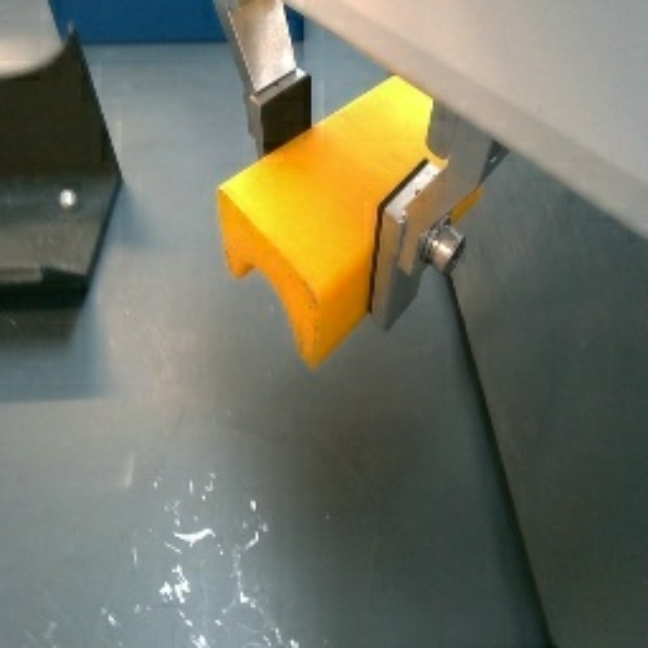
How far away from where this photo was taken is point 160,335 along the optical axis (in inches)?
8.17

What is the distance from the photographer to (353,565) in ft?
0.509

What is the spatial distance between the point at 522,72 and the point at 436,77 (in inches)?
0.61

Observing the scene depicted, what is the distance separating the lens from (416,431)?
18.4 centimetres

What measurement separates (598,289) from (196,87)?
0.312 m

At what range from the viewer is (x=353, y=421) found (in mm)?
186

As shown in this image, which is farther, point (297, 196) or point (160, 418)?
point (160, 418)

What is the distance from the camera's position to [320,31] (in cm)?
39.1

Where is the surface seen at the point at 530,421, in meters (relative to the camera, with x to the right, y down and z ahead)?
(0.089, 0.031, 0.164)

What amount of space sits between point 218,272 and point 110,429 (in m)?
0.086

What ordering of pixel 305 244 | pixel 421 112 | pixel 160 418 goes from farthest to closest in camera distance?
1. pixel 160 418
2. pixel 421 112
3. pixel 305 244

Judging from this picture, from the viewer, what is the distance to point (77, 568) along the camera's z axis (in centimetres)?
15.3

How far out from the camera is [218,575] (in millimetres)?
153

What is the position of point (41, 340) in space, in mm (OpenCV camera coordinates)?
(-144, 6, 205)

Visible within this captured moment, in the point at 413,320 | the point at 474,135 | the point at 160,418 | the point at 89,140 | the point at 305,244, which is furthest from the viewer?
the point at 89,140

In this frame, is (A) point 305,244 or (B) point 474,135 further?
(A) point 305,244

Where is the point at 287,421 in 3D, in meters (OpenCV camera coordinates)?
(-0.014, 0.034, 0.185)

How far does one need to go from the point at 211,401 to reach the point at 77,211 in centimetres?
13.8

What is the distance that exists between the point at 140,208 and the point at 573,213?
0.245 metres

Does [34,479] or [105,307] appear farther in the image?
[105,307]

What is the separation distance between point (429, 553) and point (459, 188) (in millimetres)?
110

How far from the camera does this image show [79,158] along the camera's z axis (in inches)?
9.93

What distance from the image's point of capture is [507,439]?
0.169m
